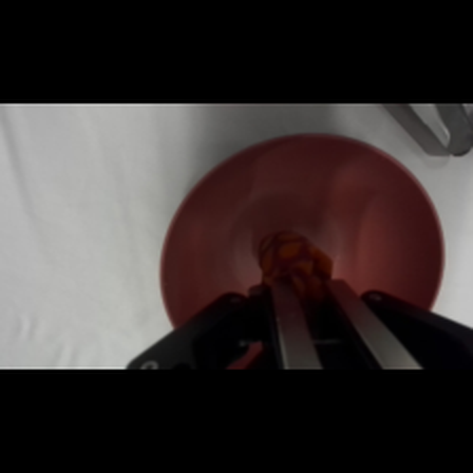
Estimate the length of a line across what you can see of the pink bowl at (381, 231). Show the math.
Real size: about 15.8 cm
Edges: (168, 236), (436, 216)
Size in pixels = sqrt((436 - 168)^2 + (236 - 216)^2) = 269 px
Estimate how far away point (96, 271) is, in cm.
21.9
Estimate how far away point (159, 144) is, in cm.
19.1
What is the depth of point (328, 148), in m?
0.147
